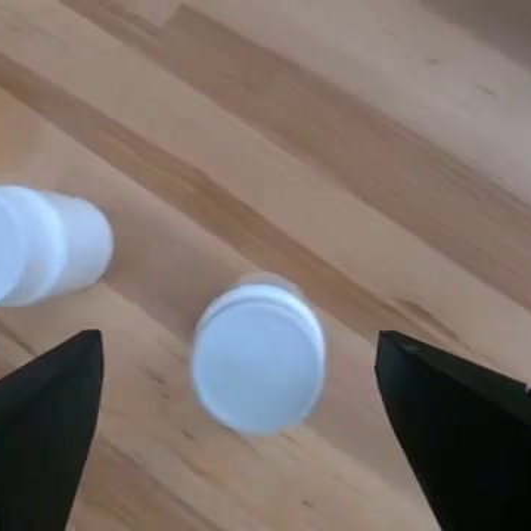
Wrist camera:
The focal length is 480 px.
[INFO] fingertips to the white cap at (260,334) along approach axis (centimetres): 1.5
[INFO] sideways offset of the white cap at (260,334) from fingertips (centimetres; count right as positive): 0.5
